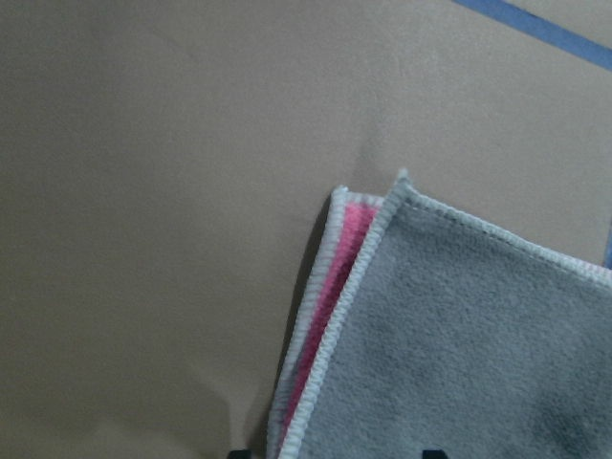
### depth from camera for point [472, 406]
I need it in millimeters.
~181 millimetres

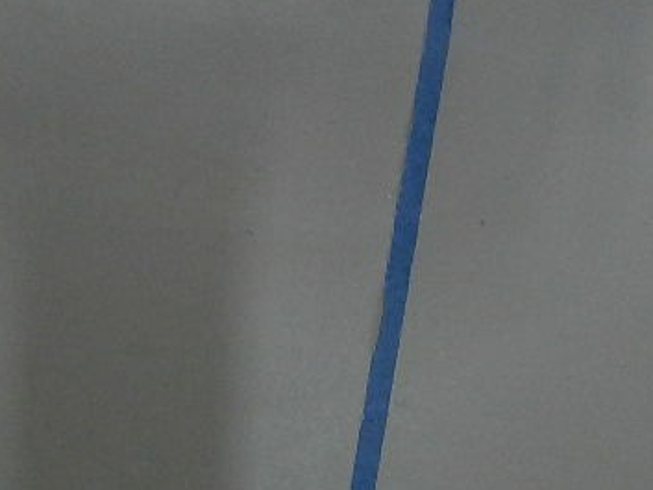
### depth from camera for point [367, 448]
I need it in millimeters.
~362 millimetres

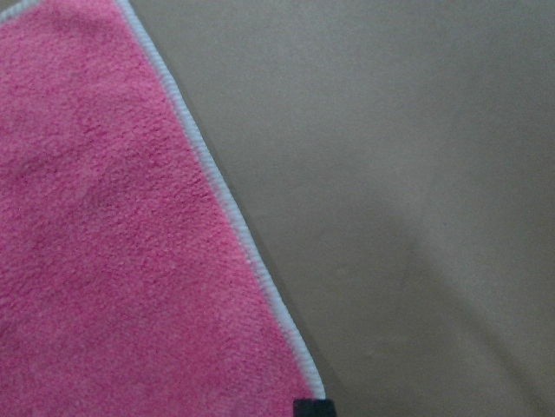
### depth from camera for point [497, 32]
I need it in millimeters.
~175 millimetres

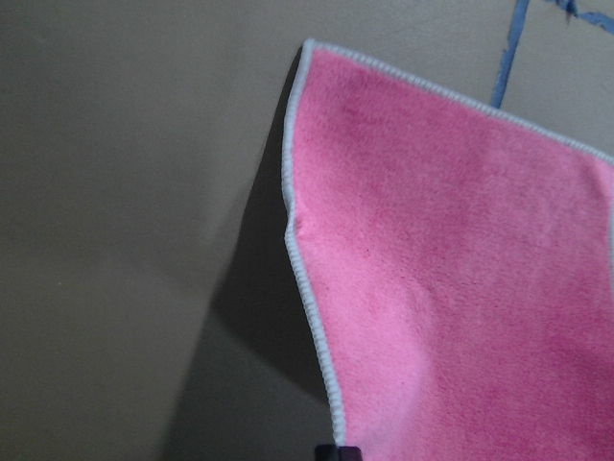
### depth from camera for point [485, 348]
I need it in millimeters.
~279 millimetres

